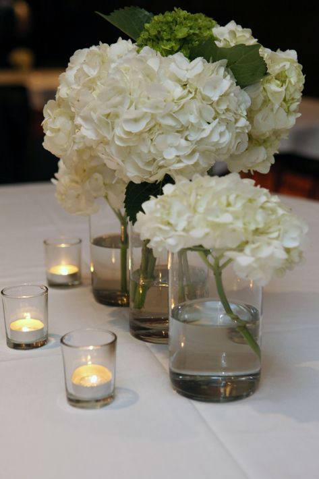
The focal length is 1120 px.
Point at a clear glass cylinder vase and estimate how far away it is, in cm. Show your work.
Pixel: (213, 328)
Edge pixels: (202, 250), (222, 401)
Size in the image = sqrt((222 - 202)^2 + (401 - 250)^2) = 152 px
Real size: about 14.4 cm
Distance from the camera = focal length * real size / size in the image = 1120 * 14.4 / 152 = 106.1 cm
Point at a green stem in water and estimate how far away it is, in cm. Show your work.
Pixel: (227, 305)
Edge pixels: (203, 251), (259, 358)
Size in the image = sqrt((259 - 203)^2 + (358 - 251)^2) = 121 px
Real size: about 11.4 cm
Distance from the camera = focal length * real size / size in the image = 1120 * 11.4 / 121 = 105.5 cm
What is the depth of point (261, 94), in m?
1.15
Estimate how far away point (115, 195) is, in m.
1.24
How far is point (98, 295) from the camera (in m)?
1.34
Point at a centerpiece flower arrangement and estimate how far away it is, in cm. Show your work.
Pixel: (166, 110)
Edge pixels: (59, 162), (294, 53)
Size in the image = sqrt((294 - 59)^2 + (162 - 53)^2) = 259 px
Real size: about 26.0 cm
Distance from the camera = focal length * real size / size in the image = 1120 * 26.0 / 259 = 112.4 cm
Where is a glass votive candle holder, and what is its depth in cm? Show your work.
Pixel: (89, 367)
Edge pixels: (88, 329), (90, 408)
Size in the image = sqrt((90 - 88)^2 + (408 - 329)^2) = 79 px
Real size: about 7.4 cm
Distance from the camera = focal length * real size / size in the image = 1120 * 7.4 / 79 = 104.9 cm
